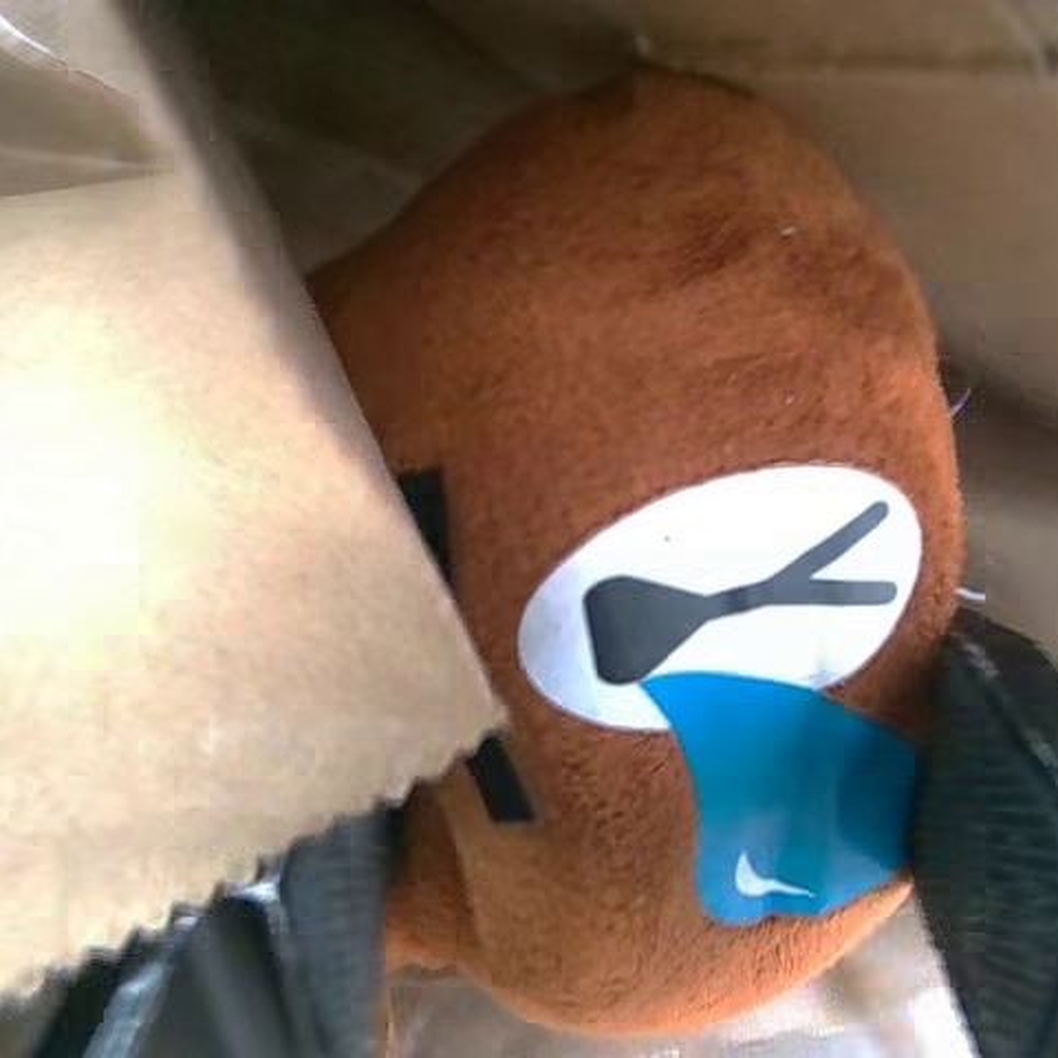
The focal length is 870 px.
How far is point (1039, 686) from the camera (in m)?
0.074
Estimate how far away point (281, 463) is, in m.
0.062
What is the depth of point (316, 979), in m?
0.067
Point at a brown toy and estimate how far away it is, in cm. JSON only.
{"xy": [642, 303], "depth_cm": 7.1}
